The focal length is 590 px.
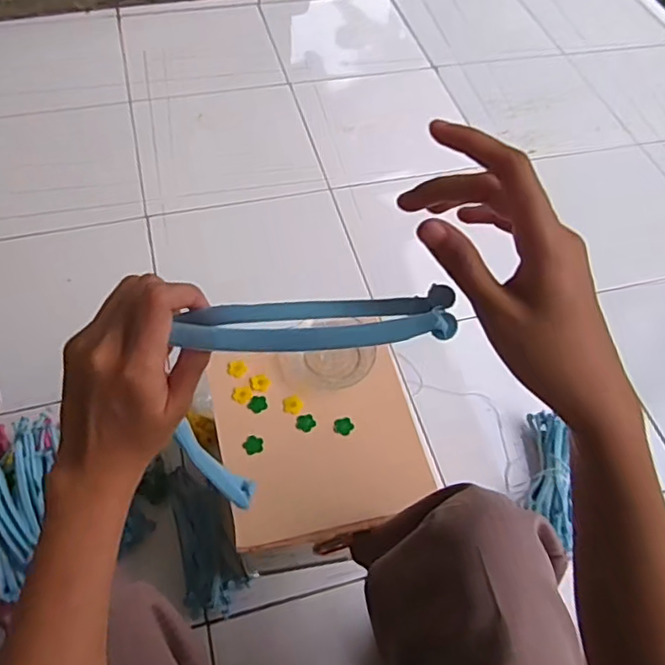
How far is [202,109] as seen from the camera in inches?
53.28

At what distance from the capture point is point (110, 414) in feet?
0.99

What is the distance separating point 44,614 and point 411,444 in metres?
0.46

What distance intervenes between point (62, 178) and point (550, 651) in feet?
4.02

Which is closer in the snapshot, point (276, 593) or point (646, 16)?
point (276, 593)

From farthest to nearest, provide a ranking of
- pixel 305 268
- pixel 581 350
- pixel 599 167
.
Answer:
pixel 599 167 > pixel 305 268 > pixel 581 350

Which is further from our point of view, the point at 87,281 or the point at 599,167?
the point at 599,167

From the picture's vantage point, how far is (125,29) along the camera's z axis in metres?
1.51

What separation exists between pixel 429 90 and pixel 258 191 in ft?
1.83

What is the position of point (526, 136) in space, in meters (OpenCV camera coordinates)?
(0.465, -0.469, 1.409)

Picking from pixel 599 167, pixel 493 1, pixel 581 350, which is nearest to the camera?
pixel 581 350

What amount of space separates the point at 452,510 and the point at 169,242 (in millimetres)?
857

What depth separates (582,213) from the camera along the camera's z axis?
1.57 meters

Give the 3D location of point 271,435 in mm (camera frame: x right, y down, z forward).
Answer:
(-73, 123, 703)

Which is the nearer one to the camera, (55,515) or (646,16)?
(55,515)

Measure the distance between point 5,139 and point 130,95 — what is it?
29.0cm

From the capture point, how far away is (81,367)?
0.30 m

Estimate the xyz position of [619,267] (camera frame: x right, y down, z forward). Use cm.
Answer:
(75.4, -17.2, 154.6)

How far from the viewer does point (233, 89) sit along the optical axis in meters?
1.40

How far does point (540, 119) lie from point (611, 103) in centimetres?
17.3

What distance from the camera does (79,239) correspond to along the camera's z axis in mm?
1162

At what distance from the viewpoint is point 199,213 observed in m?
1.19

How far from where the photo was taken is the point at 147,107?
1.34 m
